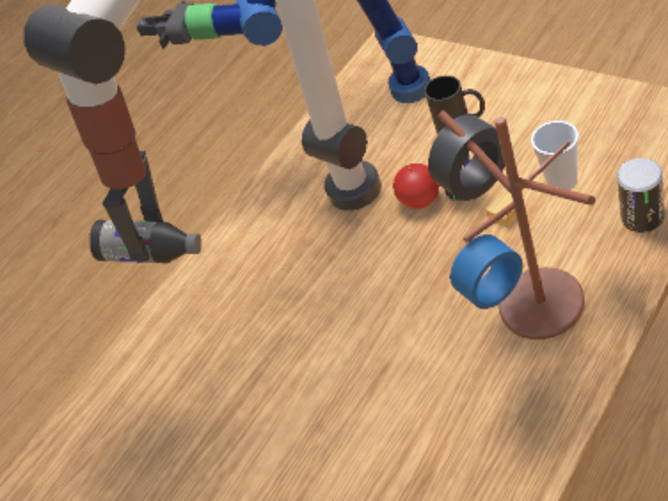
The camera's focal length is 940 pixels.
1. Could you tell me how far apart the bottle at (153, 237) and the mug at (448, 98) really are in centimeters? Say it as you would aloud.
Sixty-one centimetres
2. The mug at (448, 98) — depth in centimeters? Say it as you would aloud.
One hundred seventy-two centimetres
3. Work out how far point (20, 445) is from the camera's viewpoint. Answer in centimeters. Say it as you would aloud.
Two hundred eighty centimetres
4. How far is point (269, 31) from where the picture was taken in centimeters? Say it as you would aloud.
One hundred sixty-one centimetres
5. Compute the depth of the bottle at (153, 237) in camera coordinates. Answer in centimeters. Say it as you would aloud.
One hundred forty-one centimetres
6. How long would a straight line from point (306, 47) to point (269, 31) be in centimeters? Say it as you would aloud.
Eleven centimetres
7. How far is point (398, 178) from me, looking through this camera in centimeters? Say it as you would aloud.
One hundred sixty-seven centimetres
